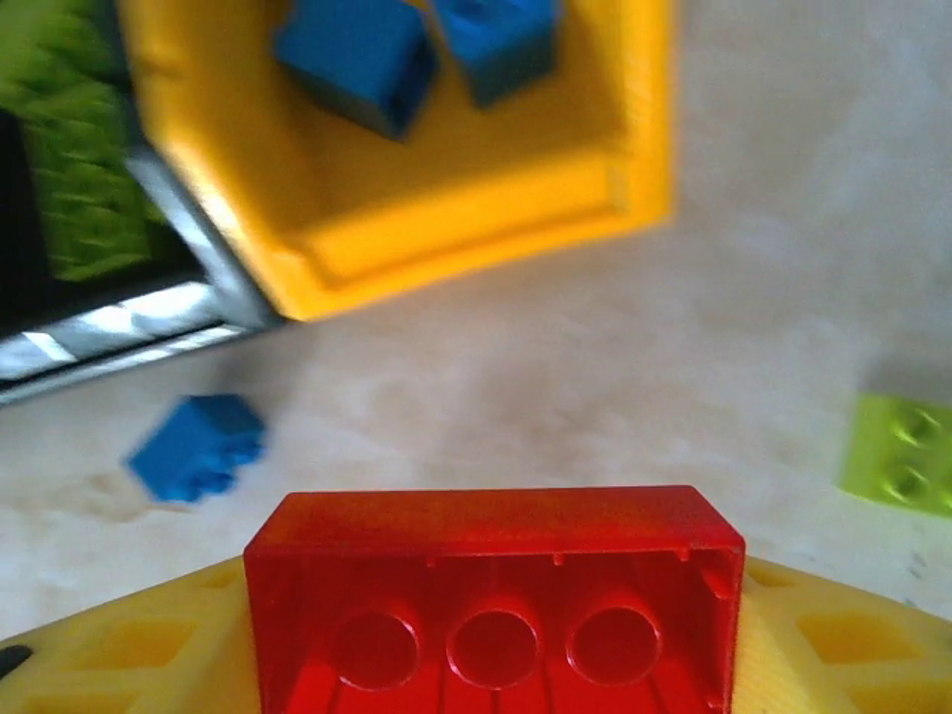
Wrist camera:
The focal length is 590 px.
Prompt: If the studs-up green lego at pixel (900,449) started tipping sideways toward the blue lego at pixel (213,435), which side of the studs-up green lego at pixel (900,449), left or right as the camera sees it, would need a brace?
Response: Left.

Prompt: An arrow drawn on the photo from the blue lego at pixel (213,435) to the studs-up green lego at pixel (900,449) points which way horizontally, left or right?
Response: Right.

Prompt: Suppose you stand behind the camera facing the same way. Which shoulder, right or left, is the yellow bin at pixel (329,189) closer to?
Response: Left.

